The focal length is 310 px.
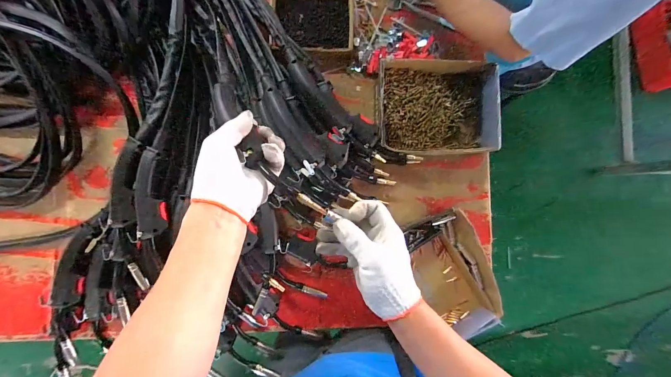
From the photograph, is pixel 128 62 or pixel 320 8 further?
pixel 320 8

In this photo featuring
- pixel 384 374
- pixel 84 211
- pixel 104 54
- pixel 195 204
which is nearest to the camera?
pixel 195 204

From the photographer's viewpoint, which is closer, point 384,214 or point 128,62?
point 384,214

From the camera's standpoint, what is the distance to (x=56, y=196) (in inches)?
24.65

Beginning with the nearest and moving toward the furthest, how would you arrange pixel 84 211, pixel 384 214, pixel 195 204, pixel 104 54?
pixel 195 204, pixel 384 214, pixel 104 54, pixel 84 211

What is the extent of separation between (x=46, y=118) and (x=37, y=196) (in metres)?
0.16

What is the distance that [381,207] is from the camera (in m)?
0.39

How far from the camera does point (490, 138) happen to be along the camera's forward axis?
64.2 centimetres

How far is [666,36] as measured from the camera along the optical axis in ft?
5.33

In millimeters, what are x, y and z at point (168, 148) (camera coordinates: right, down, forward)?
(-315, -76, 579)

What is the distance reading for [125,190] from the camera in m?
0.55

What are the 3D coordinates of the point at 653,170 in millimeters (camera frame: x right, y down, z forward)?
(1854, -107, 1784)

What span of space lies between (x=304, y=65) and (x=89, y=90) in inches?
17.52

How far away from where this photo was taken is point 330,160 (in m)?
0.56

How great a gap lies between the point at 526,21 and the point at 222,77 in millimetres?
528

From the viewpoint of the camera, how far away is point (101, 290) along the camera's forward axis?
0.61 metres

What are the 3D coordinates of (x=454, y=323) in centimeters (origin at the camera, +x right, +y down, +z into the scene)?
(24.7, 28.2, 63.7)

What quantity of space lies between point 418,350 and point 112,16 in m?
0.76

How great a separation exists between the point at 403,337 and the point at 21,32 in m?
0.81

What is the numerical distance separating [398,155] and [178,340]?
0.48m

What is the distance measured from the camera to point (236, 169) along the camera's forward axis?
0.37 m

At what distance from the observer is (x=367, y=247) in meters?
0.36

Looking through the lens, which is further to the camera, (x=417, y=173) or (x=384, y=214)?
(x=417, y=173)
